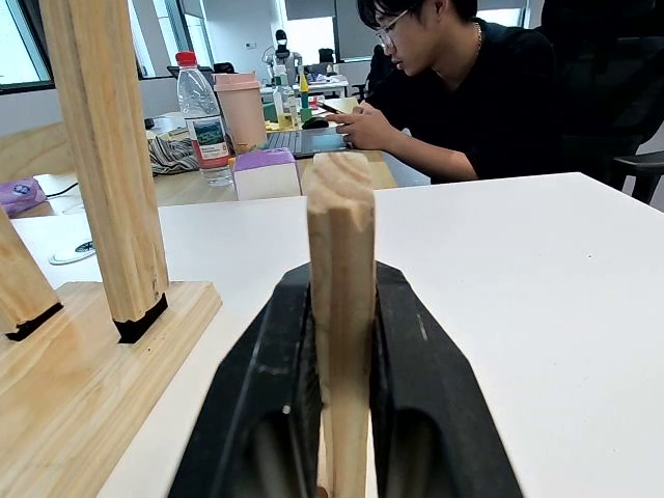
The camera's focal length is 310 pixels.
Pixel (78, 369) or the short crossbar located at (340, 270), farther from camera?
pixel (78, 369)
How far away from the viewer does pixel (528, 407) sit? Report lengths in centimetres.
approx. 17.7 cm
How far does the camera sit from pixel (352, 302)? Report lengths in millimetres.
approx. 65 mm
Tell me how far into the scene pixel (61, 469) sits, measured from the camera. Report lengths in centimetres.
approx. 15.2 cm
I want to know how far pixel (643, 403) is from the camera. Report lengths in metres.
approx. 0.177 m
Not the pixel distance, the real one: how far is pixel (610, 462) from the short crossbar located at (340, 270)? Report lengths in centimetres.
approx. 18.9 cm
